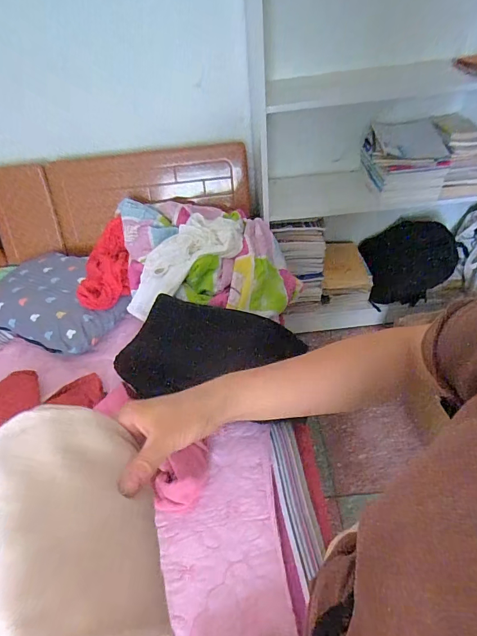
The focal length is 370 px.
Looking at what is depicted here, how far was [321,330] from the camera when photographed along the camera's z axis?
1736 mm

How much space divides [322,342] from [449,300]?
577mm

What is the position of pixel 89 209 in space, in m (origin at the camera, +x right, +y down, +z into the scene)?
(-0.593, -0.432, 1.487)

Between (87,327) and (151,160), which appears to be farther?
(151,160)

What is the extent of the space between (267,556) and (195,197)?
1.264 m

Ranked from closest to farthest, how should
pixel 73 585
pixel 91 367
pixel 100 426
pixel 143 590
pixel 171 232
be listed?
pixel 73 585, pixel 143 590, pixel 100 426, pixel 91 367, pixel 171 232

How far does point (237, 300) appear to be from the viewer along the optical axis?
112.4 centimetres

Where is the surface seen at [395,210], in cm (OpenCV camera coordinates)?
(59.3, -40.6, 141.4)

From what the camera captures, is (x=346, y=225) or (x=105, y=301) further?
(x=346, y=225)

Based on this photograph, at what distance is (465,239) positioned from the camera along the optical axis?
162.7 cm

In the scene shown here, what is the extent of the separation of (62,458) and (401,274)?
63.99 inches

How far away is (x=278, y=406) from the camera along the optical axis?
14.95 inches

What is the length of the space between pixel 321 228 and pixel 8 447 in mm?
1310

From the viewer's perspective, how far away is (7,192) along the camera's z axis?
4.660 feet

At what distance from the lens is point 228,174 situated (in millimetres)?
1479

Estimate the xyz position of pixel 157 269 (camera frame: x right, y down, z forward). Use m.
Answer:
(-0.247, -0.147, 1.146)

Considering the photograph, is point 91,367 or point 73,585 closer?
point 73,585

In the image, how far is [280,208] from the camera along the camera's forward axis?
155.4 centimetres

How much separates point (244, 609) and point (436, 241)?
1.582m

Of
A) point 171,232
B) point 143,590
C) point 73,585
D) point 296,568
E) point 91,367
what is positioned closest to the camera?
point 73,585

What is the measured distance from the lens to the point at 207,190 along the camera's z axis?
155.2 cm

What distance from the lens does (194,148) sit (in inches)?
54.64

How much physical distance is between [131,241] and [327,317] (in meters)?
0.906
